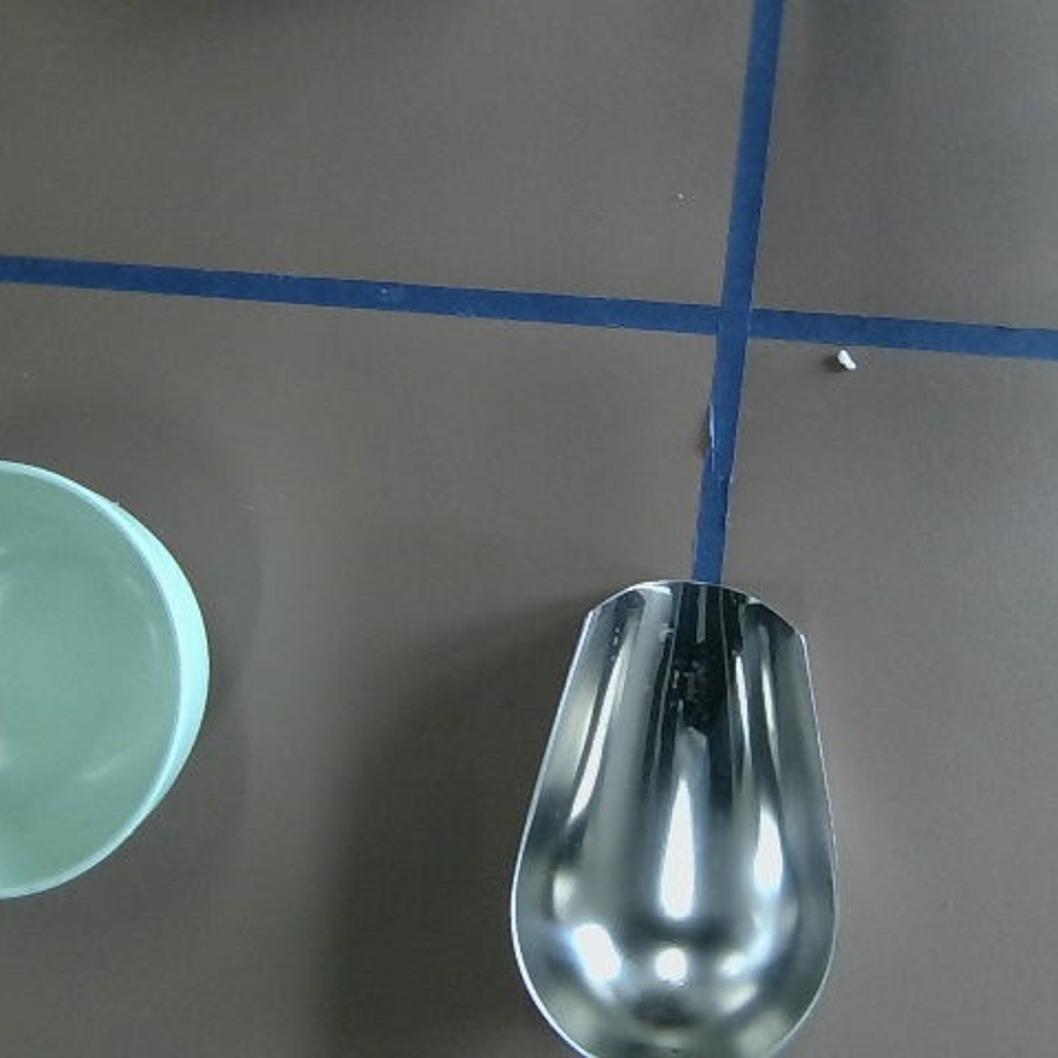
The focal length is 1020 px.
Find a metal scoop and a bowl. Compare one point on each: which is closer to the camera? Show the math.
Metal scoop: at (675, 860), depth ≈ 32.2 cm
Bowl: at (38, 649), depth ≈ 36.9 cm
Depths: 32.2 < 36.9
Closer: metal scoop
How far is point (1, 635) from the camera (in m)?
0.369
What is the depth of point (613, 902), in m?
0.323
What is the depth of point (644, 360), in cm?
35.2
